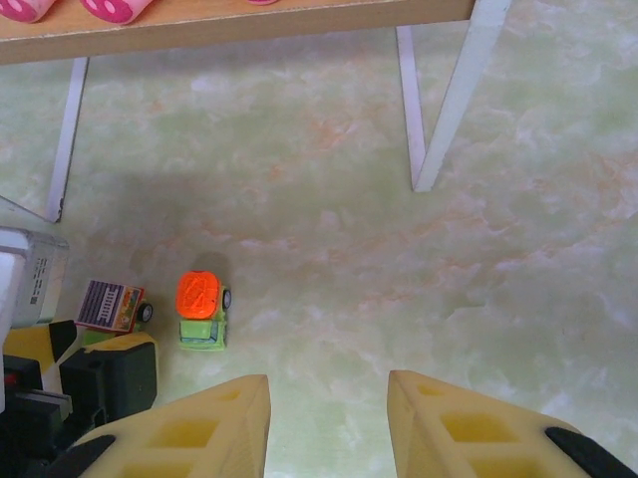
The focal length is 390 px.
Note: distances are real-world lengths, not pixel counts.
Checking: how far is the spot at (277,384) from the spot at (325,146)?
About 175 mm
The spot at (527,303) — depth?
About 253 mm
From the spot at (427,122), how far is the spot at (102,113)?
About 268 mm
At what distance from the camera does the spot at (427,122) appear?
About 297 mm
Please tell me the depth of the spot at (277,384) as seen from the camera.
About 250 mm
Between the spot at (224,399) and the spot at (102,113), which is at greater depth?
The spot at (102,113)
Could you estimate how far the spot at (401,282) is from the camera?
About 263 mm
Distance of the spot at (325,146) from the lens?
About 298 mm
